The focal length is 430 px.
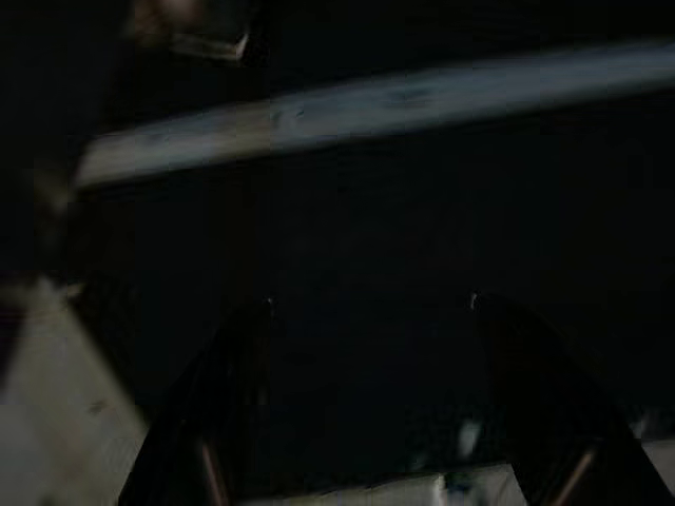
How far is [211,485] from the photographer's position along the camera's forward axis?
0.065 meters

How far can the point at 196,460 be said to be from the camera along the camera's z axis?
0.211ft

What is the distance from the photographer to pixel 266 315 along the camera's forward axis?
0.106 metres

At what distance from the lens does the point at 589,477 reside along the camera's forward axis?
0.064 metres
